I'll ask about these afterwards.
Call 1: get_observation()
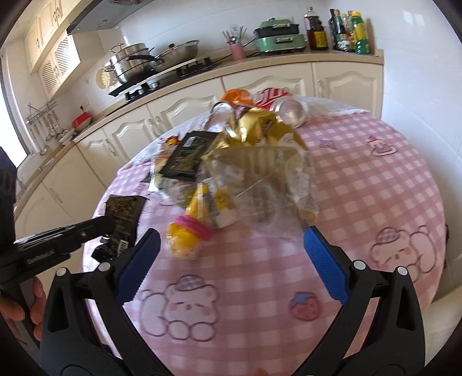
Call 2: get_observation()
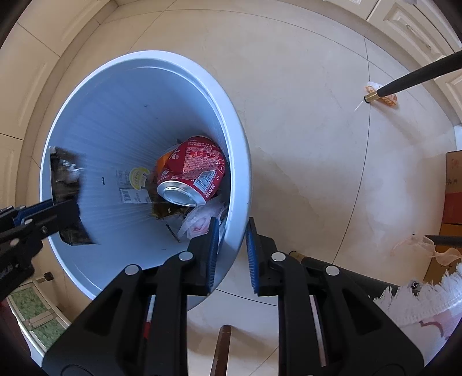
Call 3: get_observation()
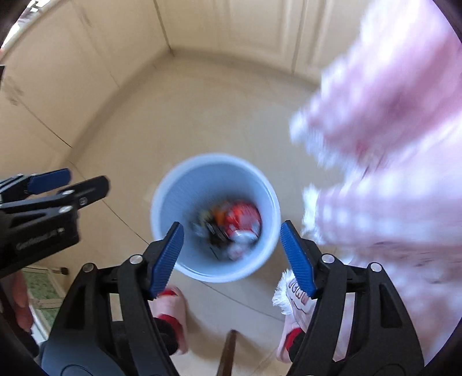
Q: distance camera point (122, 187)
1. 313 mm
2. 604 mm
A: 2. 604 mm
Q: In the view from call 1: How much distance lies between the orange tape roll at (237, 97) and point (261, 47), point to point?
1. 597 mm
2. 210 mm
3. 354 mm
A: 1. 597 mm
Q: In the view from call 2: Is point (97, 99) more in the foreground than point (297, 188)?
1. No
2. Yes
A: 2. Yes
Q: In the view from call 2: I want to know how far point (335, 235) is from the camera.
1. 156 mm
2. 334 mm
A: 2. 334 mm
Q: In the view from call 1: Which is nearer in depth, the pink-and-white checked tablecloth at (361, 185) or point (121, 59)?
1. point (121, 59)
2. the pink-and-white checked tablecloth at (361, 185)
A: 2. the pink-and-white checked tablecloth at (361, 185)
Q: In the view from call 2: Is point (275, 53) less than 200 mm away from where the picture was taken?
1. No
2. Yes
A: 1. No
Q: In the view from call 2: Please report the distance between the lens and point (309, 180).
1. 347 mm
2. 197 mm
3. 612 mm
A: 1. 347 mm
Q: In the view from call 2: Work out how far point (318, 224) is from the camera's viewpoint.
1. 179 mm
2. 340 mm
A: 2. 340 mm
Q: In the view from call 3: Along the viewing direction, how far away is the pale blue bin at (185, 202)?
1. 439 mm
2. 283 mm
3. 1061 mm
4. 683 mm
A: 1. 439 mm
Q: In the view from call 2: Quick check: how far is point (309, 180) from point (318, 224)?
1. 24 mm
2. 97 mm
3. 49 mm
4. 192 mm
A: 2. 97 mm
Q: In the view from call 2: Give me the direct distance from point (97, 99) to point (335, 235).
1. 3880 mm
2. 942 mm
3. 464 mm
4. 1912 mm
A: 3. 464 mm
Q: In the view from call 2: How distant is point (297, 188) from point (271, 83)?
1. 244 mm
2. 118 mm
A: 1. 244 mm
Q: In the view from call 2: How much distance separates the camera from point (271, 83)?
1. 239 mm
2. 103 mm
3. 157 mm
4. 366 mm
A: 4. 366 mm
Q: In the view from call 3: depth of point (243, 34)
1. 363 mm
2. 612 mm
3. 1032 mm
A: 2. 612 mm
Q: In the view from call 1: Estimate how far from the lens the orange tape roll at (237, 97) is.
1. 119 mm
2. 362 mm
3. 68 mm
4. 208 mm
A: 2. 362 mm
